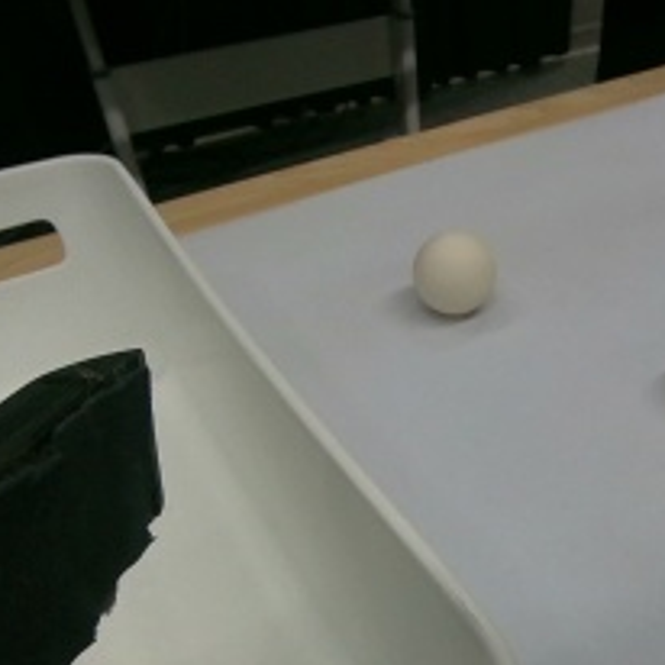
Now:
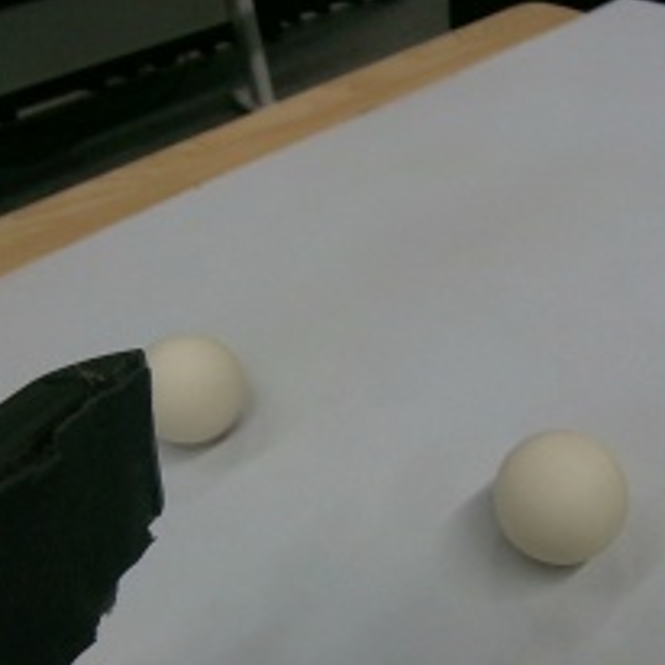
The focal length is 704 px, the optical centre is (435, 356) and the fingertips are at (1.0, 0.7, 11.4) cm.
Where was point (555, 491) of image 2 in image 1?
out of view
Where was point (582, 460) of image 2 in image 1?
out of view
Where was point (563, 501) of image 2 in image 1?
out of view
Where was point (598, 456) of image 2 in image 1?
out of view
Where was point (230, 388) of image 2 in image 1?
[489, 272]
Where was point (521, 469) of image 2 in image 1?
out of view
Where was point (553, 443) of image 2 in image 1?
out of view
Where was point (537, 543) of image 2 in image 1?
out of view
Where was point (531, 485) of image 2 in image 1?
out of view
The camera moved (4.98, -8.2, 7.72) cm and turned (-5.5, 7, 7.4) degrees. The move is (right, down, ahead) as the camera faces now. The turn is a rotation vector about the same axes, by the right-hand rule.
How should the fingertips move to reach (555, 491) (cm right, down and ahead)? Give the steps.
Same point in image 1: out of view, so can't triangulate
Depth by eye ≈ 19.7 cm
Right of the camera = (x − centre x) × depth ÷ focal length = (555 − 435) × 19.7 ÷ 704 = 3.4 cm
Down from the camera = (y − centre y) × depth ÷ focal length = (491 − 356) × 19.7 ÷ 704 = 3.8 cm
From the fingertips = (right, down, depth) − fingertips = (3.4, 3.8, 19.7) − (1.0, 0.7, 11.4) = (2.4, 3.1, 8.3) cm
Between the fingers? no
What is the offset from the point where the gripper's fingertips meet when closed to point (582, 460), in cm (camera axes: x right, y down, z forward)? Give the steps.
Same point in image 1: out of view, so can't triangulate
Depth by eye ≈ 20.1 cm
Right of the camera = (x − centre x) × depth ÷ focal length = (582 − 435) × 20.1 ÷ 704 = 4.2 cm
Down from the camera = (y − centre y) × depth ÷ focal length = (460 − 356) × 20.1 ÷ 704 = 3.0 cm
From the fingertips = (right, down, depth) − fingertips = (4.2, 3.0, 20.1) − (1.0, 0.7, 11.4) = (3.2, 2.3, 8.7) cm
Between the fingers? no
